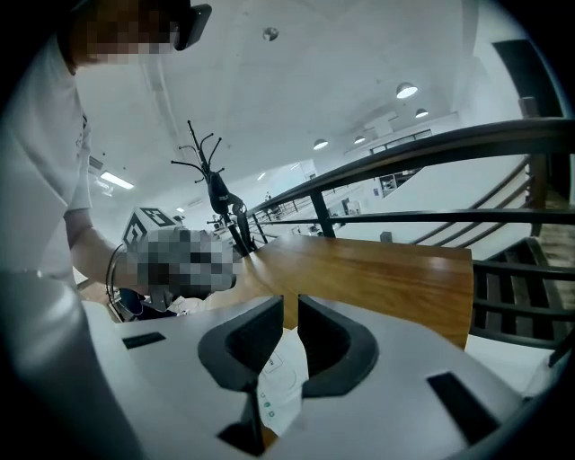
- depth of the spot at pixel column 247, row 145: 3.841 meters.
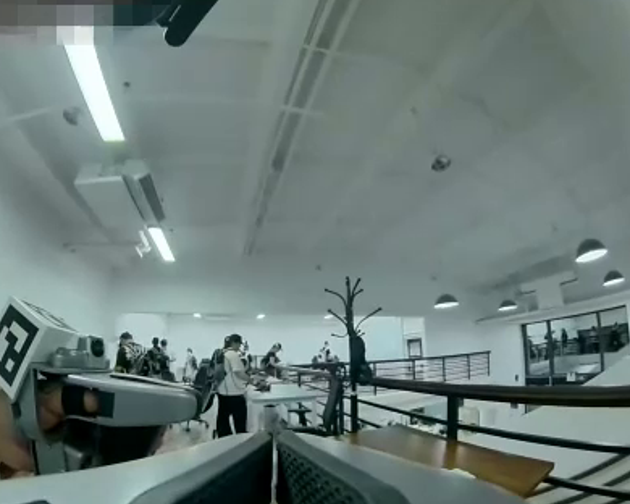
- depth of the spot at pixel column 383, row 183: 3.802 meters.
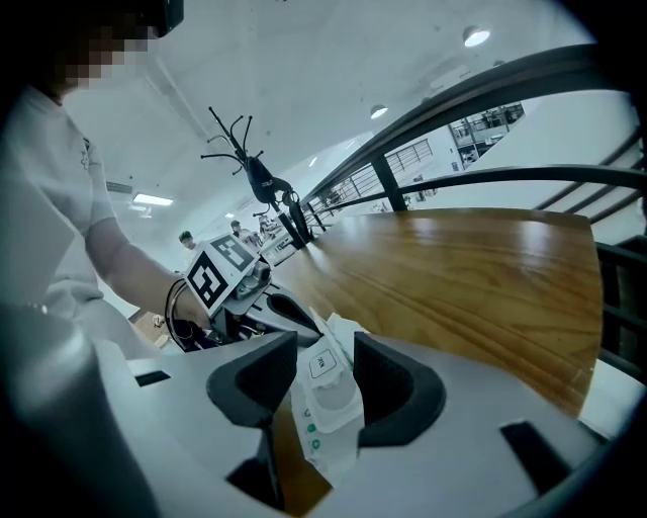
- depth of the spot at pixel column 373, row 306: 0.244 meters.
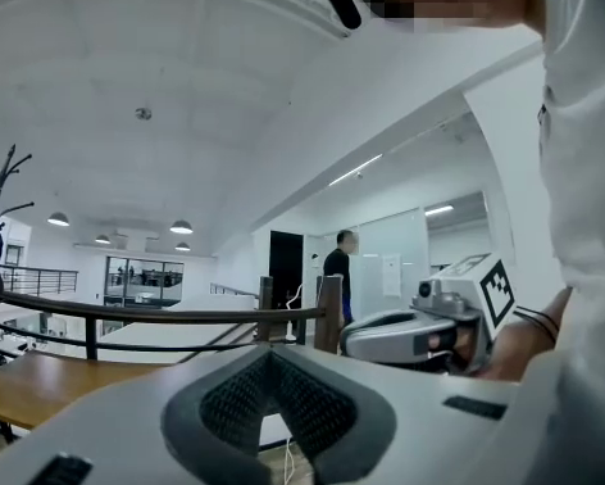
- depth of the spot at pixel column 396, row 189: 3.282 meters.
